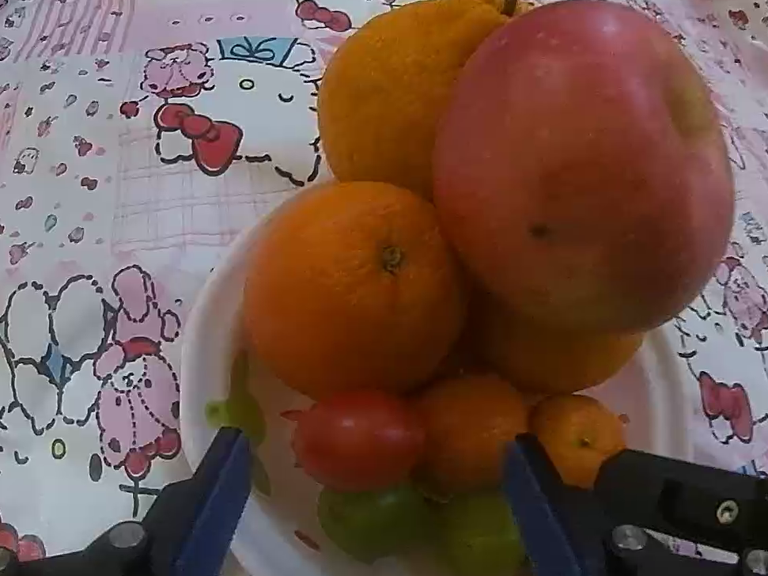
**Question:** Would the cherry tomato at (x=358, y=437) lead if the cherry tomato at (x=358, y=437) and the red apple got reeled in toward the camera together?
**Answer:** no

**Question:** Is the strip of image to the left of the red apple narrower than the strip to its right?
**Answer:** no

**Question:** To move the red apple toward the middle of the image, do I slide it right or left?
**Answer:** left

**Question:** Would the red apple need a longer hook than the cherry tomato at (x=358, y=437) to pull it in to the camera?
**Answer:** no

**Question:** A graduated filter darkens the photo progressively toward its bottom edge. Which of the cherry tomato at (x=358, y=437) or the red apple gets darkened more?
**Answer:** the cherry tomato

